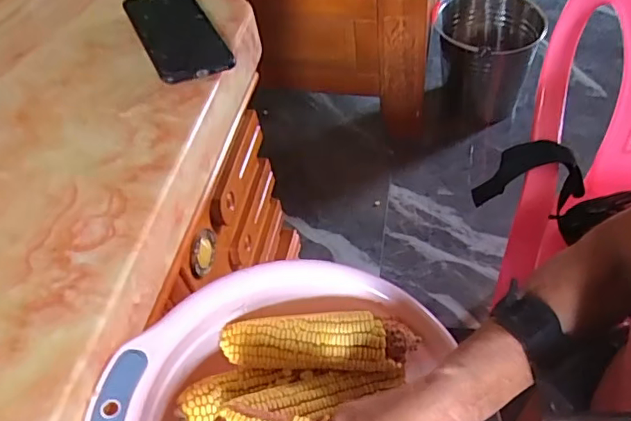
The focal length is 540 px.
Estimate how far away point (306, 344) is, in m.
0.445
